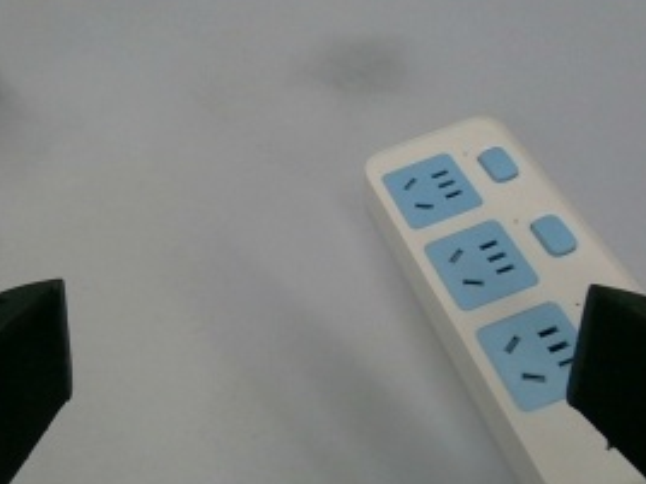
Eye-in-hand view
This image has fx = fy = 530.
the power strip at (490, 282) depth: 215 millimeters
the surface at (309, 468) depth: 210 millimeters
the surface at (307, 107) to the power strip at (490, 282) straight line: 160 millimeters
